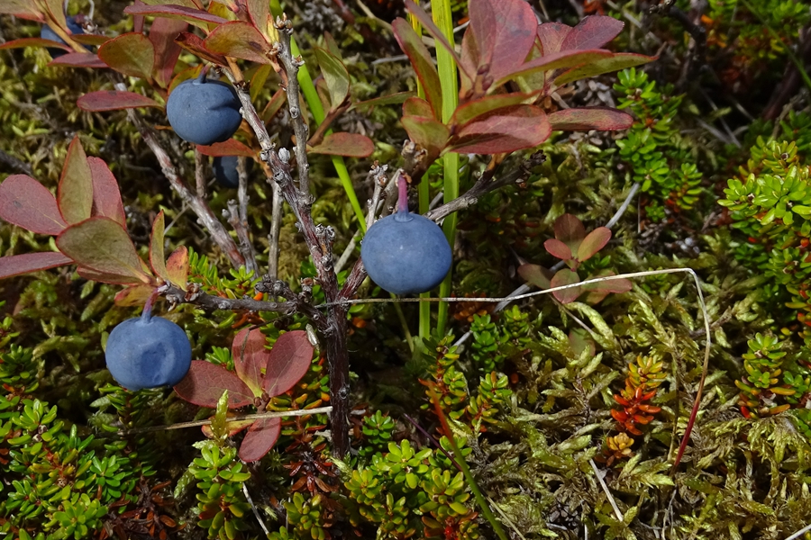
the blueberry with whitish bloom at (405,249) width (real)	10mm
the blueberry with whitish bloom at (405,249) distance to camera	108mm
